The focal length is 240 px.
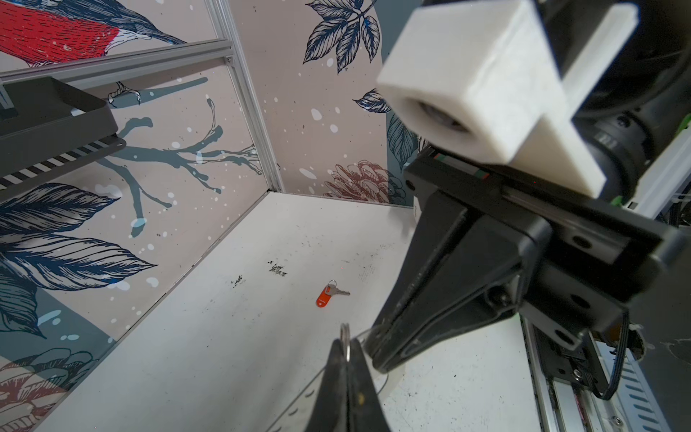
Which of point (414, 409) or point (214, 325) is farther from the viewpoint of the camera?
point (214, 325)

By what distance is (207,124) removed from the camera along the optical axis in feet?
2.15

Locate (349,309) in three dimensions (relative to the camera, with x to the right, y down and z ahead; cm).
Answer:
(1.1, 17.9, 47.1)

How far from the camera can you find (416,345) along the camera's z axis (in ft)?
0.38

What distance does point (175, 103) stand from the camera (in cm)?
57.3

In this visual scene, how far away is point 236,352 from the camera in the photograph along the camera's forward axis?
435 millimetres

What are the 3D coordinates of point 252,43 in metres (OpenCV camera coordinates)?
(-0.242, -0.415, 0.646)

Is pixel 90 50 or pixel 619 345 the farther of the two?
pixel 90 50

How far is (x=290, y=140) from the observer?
2.566 ft

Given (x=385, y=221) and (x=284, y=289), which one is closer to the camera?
(x=284, y=289)

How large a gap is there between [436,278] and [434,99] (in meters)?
0.07

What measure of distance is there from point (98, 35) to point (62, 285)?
425 millimetres

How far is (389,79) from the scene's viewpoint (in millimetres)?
70

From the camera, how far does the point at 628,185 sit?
10.9 centimetres

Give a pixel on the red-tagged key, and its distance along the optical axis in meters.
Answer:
[329, 292], 0.505 meters

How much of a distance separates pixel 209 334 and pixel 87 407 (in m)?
0.19

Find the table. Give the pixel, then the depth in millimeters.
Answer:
(224, 355), 433 millimeters

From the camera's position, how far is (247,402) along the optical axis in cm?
37.4

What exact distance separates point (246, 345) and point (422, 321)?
0.44 meters
